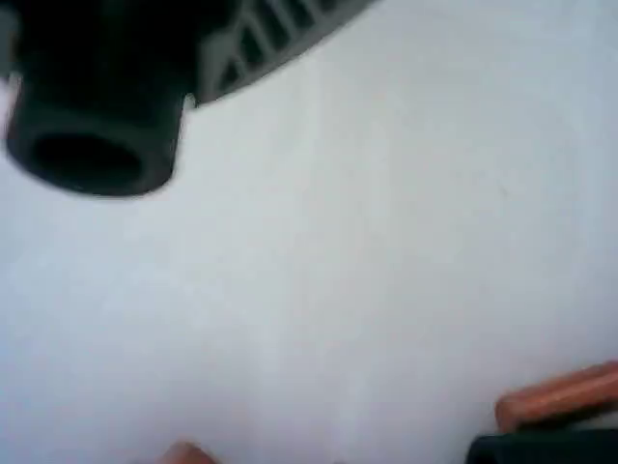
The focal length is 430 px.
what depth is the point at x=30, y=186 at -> Roughly 0.199 m.
